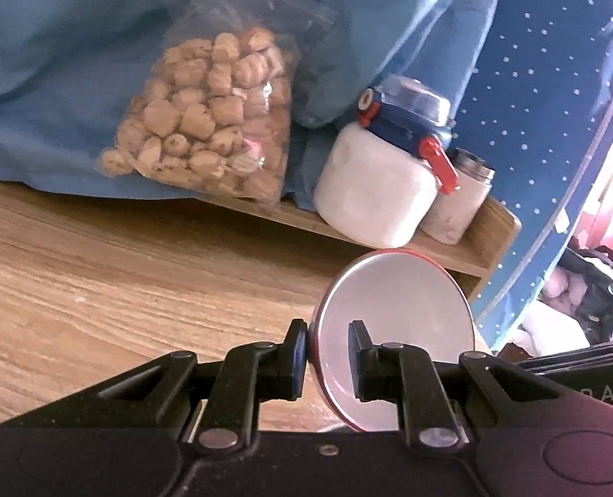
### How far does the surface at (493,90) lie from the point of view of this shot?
The distance between the lens and the surface at (493,90) is 16.0 in.

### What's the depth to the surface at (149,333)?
Seen from the camera, the surface at (149,333) lies at a depth of 10.2 in.

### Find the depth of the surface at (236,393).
The camera is separated from the surface at (236,393) by 3.1 in.

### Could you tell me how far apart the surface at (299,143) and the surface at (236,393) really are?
In the real scene, the surface at (299,143) and the surface at (236,393) are separated by 13.0 in, point to point.

